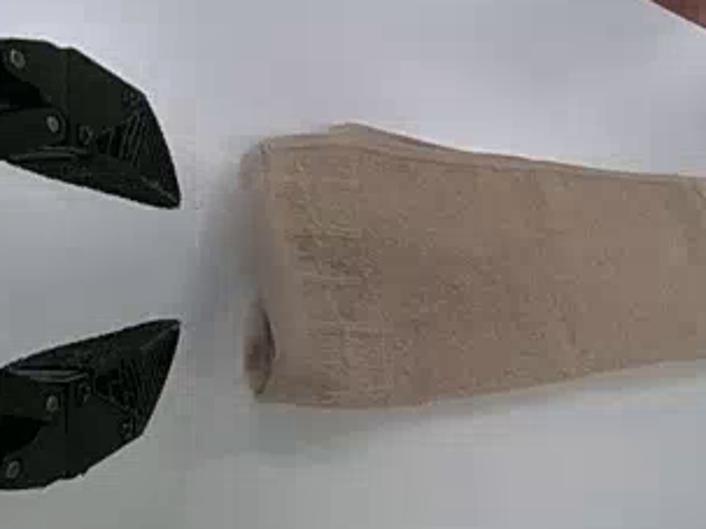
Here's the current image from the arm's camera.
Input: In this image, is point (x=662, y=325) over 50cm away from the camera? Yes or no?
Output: No.
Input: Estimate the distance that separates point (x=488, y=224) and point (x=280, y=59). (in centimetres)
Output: 17.5cm.
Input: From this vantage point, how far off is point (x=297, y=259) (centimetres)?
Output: 27.0cm.
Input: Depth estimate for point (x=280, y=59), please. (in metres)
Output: 0.334m.
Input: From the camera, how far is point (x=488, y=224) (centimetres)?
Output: 33.1cm.
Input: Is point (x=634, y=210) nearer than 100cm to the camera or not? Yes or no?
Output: Yes.
